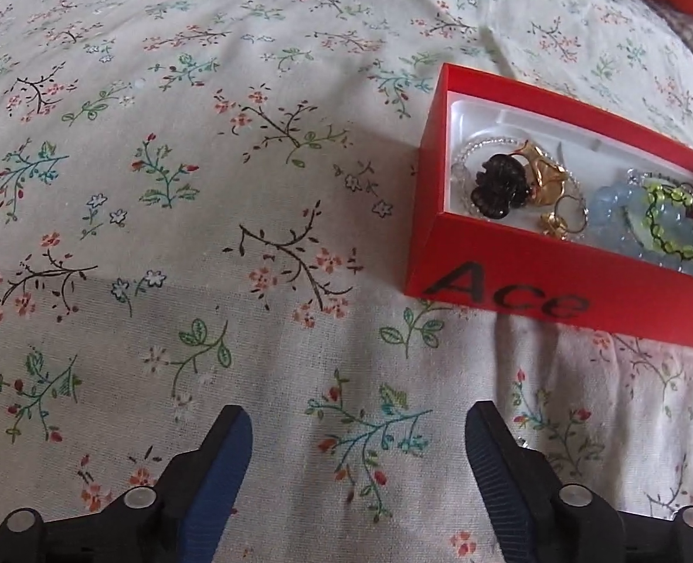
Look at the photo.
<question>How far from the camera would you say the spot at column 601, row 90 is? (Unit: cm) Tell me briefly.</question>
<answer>In camera coordinates, the spot at column 601, row 90 has a depth of 31.2 cm.</answer>
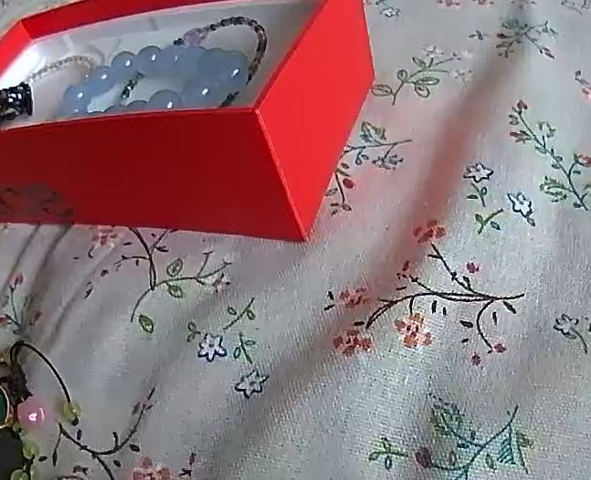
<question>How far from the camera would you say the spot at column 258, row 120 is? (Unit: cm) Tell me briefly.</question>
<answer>In camera coordinates, the spot at column 258, row 120 has a depth of 14.8 cm.</answer>
